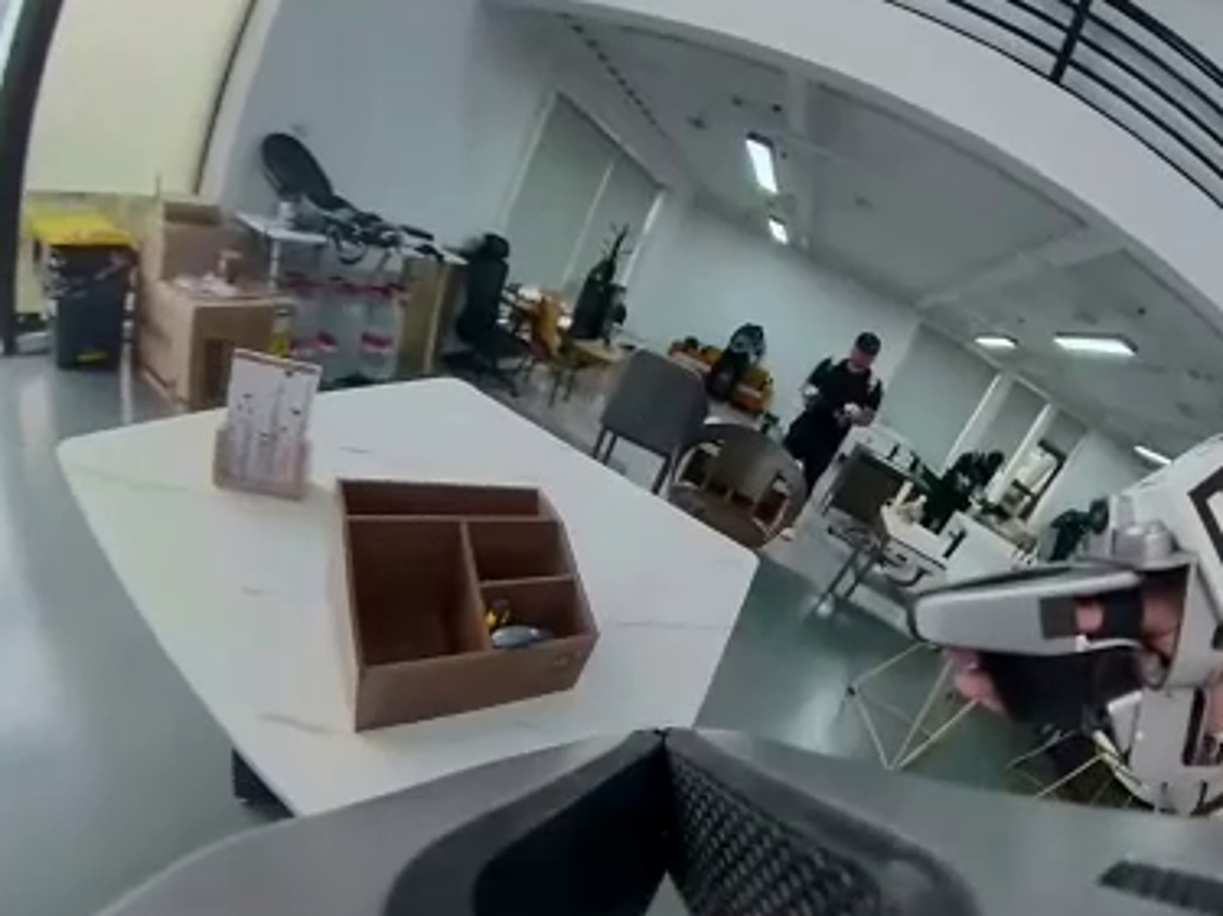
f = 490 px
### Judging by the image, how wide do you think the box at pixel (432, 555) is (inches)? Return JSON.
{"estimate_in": 8.0}

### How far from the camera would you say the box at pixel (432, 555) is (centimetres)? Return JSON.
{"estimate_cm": 39.0}

